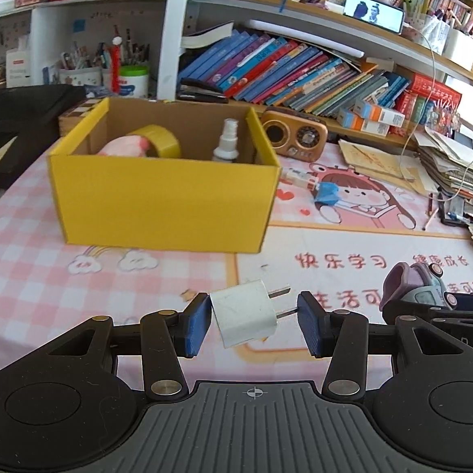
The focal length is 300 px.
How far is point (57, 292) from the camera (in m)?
0.261
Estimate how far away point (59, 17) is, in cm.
60.3
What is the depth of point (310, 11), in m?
0.562
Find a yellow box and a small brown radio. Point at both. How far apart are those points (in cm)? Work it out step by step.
Yellow box: pixel (193, 202), depth ~ 30.7 cm
Small brown radio: pixel (296, 136), depth ~ 58.4 cm
Difference in the image plane ~ 21.2 cm
Depth difference = 58.4 - 30.7 = 27.7 cm
Distance = sqrt(difference in the image plane**2 + depth difference**2) = sqrt(21.2**2 + 27.7**2) = 34.9 cm
